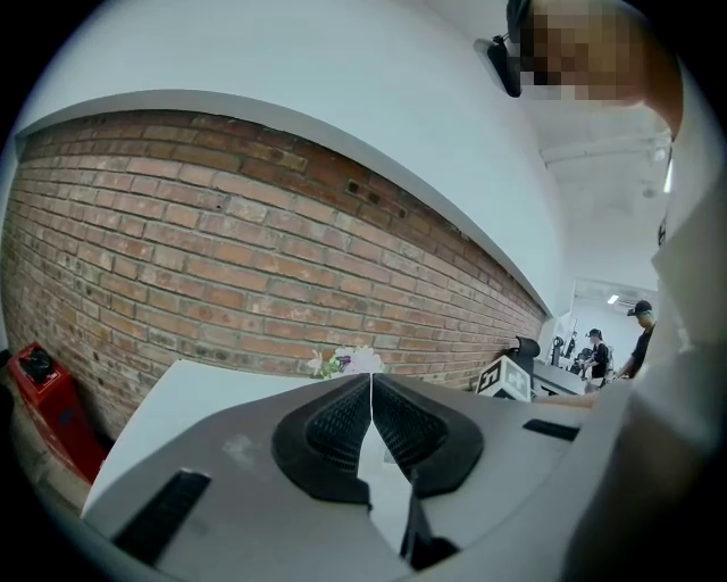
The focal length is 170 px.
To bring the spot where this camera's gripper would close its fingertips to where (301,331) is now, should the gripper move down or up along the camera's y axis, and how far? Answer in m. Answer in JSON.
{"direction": "down", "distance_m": 0.067}

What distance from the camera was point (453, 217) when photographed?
1.873 feet

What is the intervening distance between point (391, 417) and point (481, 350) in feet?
4.00

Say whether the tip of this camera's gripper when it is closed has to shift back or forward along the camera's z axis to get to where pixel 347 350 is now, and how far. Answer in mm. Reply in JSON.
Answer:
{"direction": "forward", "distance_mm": 300}

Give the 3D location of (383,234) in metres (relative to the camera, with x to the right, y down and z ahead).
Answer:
(0.054, -0.187, 0.551)

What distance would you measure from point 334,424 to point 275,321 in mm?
451

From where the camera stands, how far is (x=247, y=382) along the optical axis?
389mm

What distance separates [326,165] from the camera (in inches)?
17.06

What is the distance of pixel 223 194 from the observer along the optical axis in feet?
1.10

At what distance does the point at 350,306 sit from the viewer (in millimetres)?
542

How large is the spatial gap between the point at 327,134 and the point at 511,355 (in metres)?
1.73

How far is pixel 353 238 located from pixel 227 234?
0.35 metres

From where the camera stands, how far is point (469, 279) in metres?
0.79

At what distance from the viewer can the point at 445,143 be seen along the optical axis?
1.430ft

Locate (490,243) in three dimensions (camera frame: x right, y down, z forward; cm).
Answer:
(54.9, -21.1, 65.6)

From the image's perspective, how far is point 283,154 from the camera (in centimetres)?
37.7

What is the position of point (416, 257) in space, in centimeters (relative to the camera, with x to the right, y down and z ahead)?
(18.5, -12.6, 62.4)

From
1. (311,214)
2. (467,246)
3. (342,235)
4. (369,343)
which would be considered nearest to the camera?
(311,214)

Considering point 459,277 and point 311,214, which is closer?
point 311,214

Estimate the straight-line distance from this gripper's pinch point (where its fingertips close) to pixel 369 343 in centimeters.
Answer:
50.4

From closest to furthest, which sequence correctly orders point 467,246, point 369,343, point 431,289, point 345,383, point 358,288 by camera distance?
point 345,383 < point 358,288 < point 369,343 < point 431,289 < point 467,246

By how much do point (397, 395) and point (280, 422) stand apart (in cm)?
5.8

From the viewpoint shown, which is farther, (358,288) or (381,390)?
(358,288)

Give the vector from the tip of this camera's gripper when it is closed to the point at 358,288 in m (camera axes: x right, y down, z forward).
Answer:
(-0.035, -0.063, 0.434)

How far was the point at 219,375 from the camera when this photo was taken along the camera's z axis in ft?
1.18

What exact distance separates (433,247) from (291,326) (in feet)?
1.94

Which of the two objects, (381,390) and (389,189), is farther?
(389,189)
